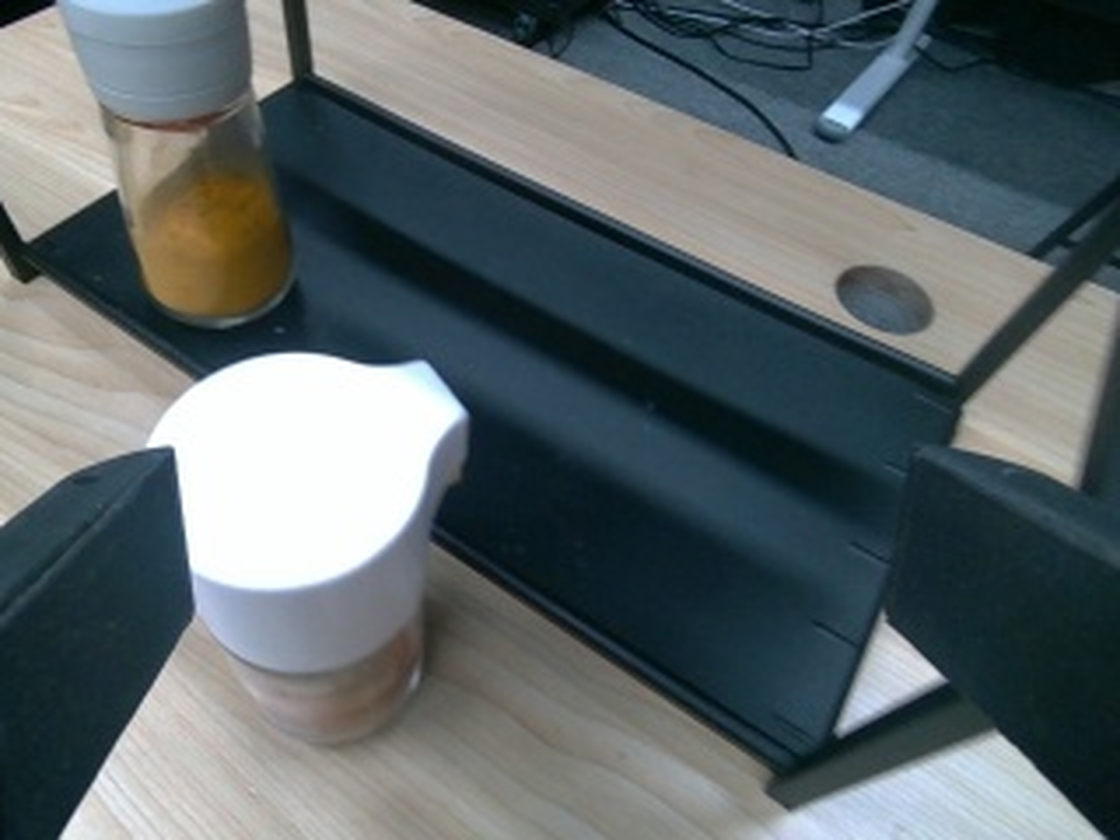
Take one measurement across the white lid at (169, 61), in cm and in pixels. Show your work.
True size ≈ 5.2 cm
Edges: (82, 61), (250, 61)
Size in pixels = 250 - 82 = 168 px
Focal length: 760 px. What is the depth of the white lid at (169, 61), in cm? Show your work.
Distance = focal length * true size / size in pixels = 760 * 5.2 / 168 = 23.5 cm
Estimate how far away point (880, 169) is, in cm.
153.3
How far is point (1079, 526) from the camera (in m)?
0.065
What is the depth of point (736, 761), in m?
0.252
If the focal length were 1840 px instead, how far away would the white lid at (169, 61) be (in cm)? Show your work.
Distance = focal length * true size / size in pixels = 1840 * 5.2 / 168 = 57.0 cm
